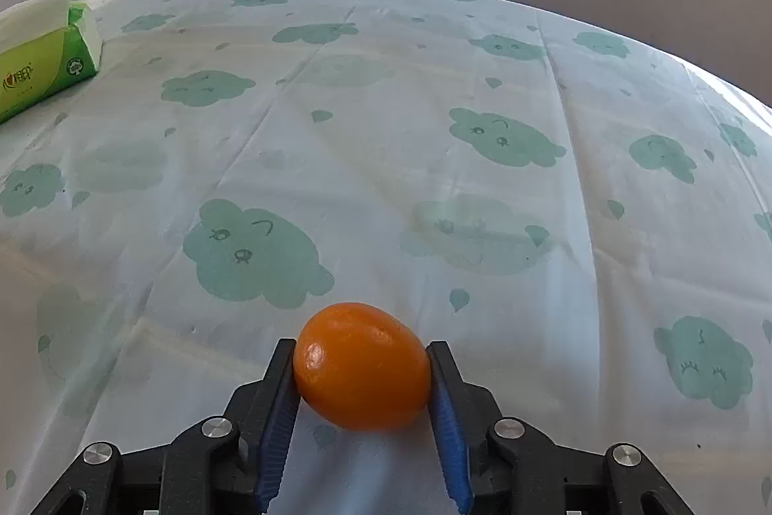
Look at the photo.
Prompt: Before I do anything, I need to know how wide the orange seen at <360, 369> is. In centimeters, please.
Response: 3.6 centimeters.

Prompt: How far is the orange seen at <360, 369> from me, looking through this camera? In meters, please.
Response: 0.097 meters.

